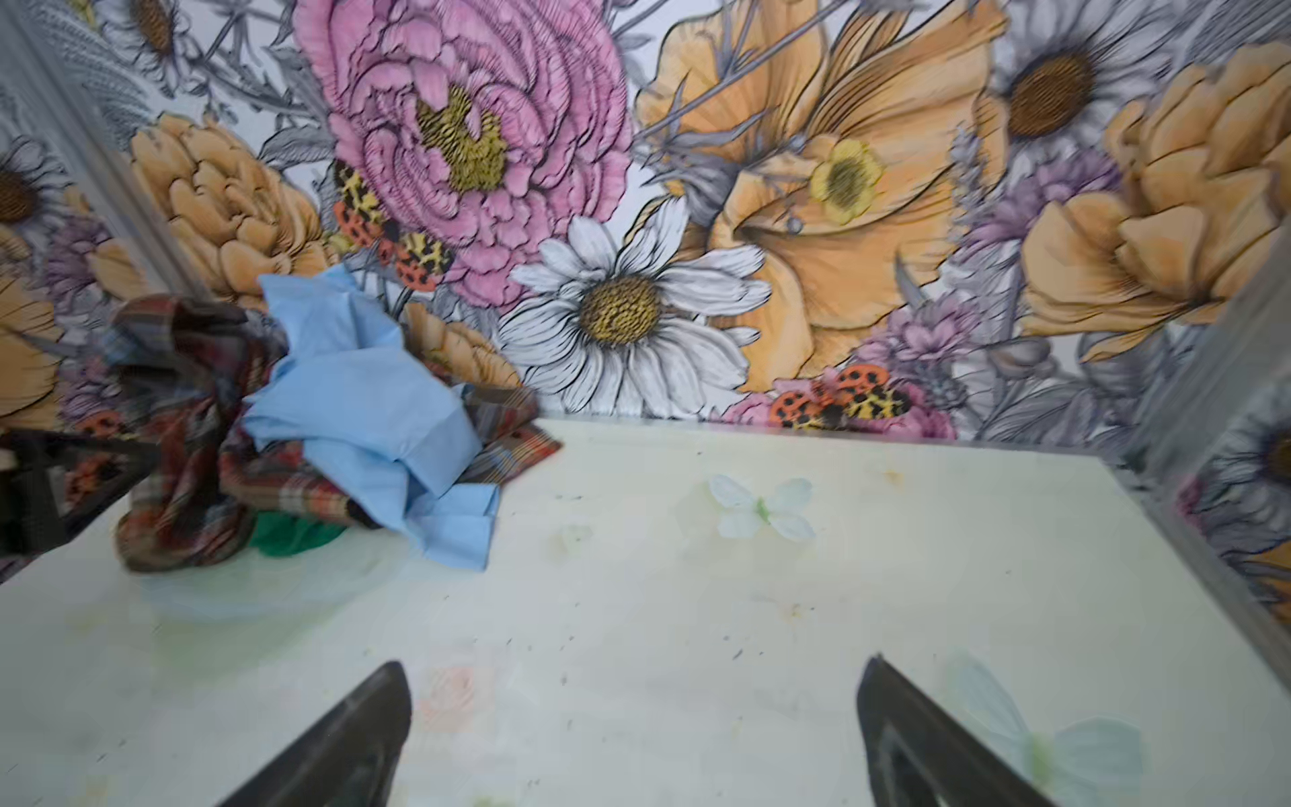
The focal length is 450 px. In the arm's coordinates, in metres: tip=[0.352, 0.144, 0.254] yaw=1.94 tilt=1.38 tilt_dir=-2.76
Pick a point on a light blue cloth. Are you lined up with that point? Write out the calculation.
Light blue cloth: pixel (383, 427)
Where the gripper would land if lowered vertically: below the image
Gap right in the image ≈ -0.259 m
Gap up in the image ≈ 0.316 m
Image right, in the arm's axes = (cos(yaw), sin(yaw)) = (cos(1.94), sin(1.94)) = (-0.361, 0.933)
Image up, in the arm's axes = (-sin(yaw), cos(yaw)) = (-0.933, -0.361)
Move = gap right × image right + gap up × image up = -0.259 × (-0.361, 0.933) + 0.316 × (-0.933, -0.361) = (-0.201, -0.356) m
Target = tip + move = (0.352, 0.144) + (-0.201, -0.356) = (0.151, -0.212) m
Distance to move = √((-0.201)² + (-0.356)²) = 0.409 m
Lined up (within 0.02 m)? 0.409 ≥ 0.02, so no
